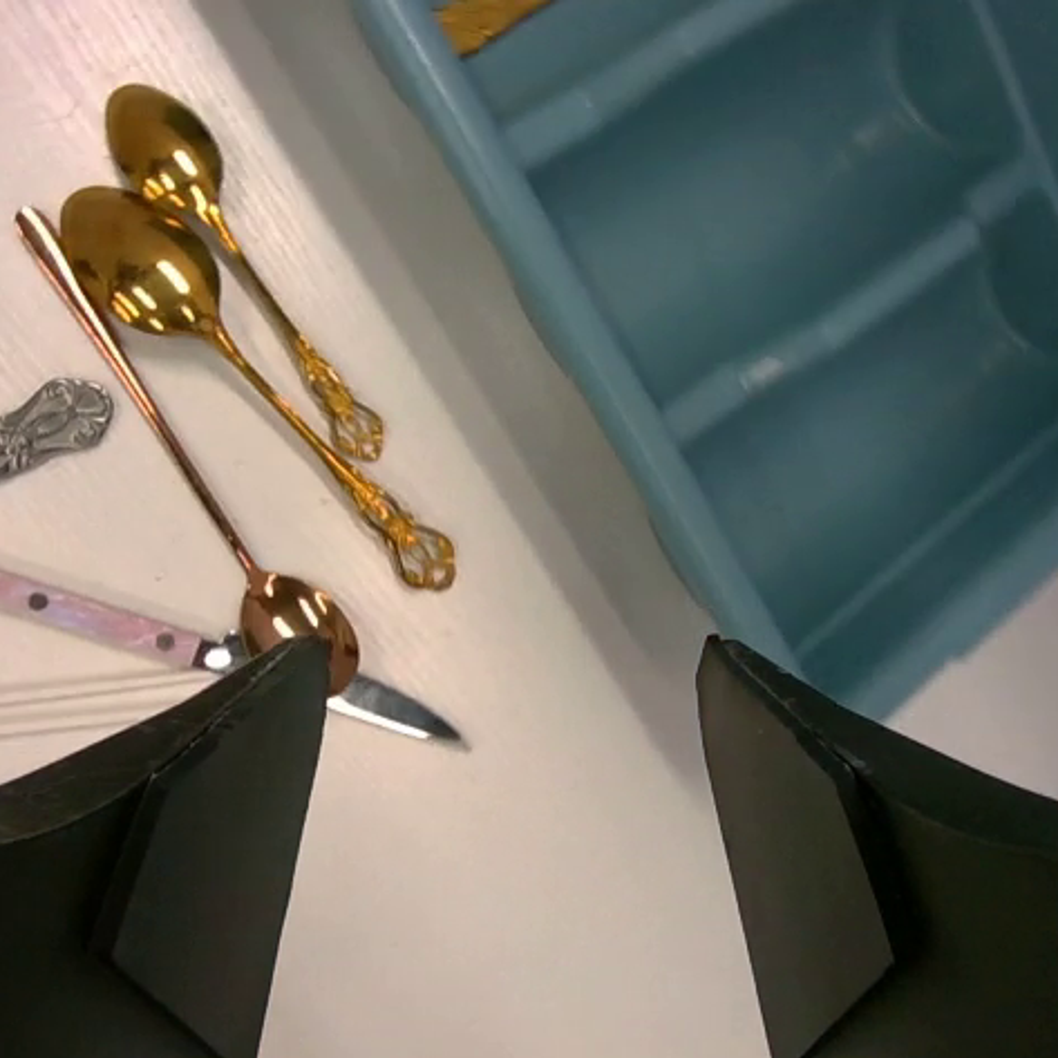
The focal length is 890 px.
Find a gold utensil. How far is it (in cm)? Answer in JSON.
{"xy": [159, 139], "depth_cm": 31.9}
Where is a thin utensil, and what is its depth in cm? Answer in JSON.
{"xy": [282, 609], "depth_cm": 33.6}
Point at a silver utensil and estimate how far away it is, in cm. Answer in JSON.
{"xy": [63, 419], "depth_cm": 31.8}
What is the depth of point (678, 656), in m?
0.413
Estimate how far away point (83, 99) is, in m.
0.317
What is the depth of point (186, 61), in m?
0.329
